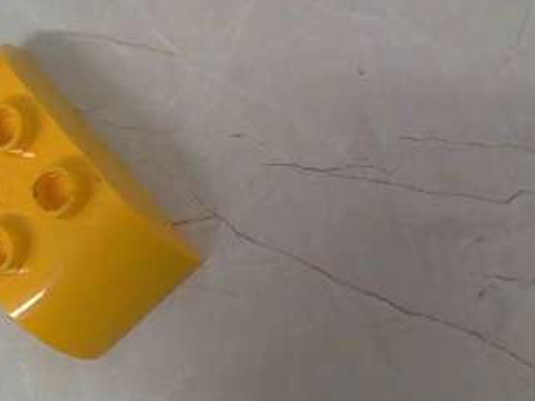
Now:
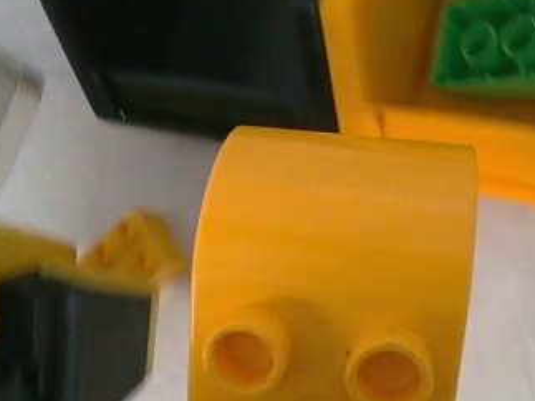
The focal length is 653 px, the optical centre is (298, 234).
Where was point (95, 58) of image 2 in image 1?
out of view
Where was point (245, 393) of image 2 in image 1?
moved
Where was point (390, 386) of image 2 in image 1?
moved
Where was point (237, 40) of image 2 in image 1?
out of view
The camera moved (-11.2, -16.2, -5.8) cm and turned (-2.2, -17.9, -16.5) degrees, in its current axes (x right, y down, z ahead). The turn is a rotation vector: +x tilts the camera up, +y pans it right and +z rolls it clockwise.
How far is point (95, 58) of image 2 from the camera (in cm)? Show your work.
Match in image 1: out of view, so can't triangulate
Depth ~ 26.2 cm
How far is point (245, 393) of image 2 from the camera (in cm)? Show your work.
Match in image 1: it moved, so can't triangulate
Depth ~ 7.5 cm
